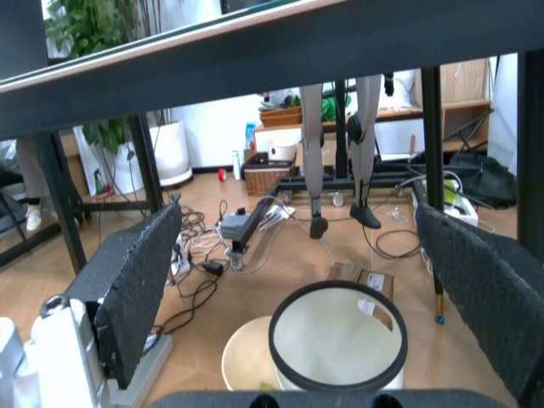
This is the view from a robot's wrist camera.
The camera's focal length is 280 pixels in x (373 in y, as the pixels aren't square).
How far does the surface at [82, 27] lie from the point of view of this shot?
2.47 m.
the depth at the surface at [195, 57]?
0.25 m.
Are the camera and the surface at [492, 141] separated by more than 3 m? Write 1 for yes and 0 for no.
0
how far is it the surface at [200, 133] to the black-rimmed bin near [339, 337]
2.73 m.
